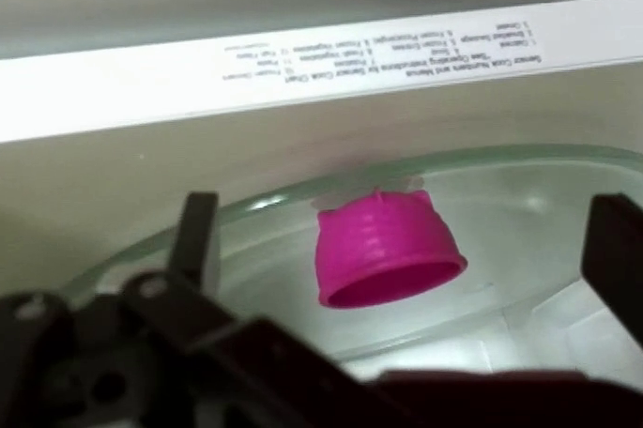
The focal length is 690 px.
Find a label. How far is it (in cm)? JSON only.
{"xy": [419, 54], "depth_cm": 25.4}
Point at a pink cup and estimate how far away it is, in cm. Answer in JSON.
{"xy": [390, 256], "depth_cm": 25.0}
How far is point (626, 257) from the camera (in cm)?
14.2
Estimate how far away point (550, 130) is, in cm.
30.2
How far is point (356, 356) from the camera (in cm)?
60.8
